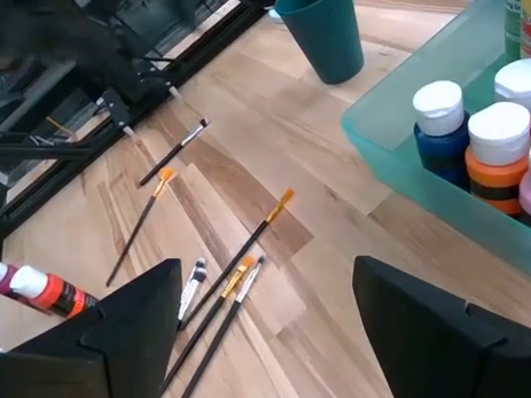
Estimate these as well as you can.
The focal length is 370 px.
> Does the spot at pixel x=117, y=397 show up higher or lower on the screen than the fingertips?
lower
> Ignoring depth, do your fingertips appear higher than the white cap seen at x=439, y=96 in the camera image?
no
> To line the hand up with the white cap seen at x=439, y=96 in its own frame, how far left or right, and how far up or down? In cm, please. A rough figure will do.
right 11 cm, then up 4 cm
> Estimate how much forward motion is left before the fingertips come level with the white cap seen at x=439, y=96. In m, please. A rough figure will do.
approximately 0.13 m
